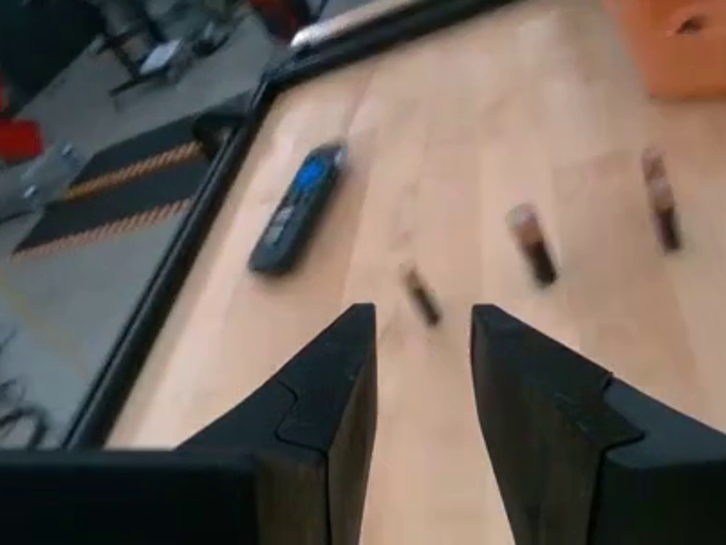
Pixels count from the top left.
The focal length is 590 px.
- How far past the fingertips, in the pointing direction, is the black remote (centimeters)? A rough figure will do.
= 30
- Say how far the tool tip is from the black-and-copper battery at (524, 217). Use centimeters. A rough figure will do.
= 19
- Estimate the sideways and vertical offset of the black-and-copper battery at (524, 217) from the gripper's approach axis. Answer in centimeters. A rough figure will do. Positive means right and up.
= [6, -4]
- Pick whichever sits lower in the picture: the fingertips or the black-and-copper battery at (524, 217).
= the fingertips
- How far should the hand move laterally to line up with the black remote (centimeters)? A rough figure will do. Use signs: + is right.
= -8
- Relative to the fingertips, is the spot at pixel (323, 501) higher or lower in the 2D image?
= lower
